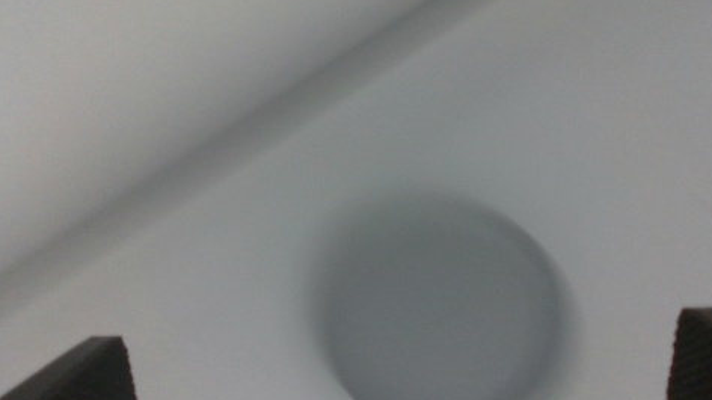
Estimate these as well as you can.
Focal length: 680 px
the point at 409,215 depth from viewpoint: 59.7 centimetres
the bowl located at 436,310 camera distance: 53.3 centimetres
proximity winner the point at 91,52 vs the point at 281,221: the point at 91,52
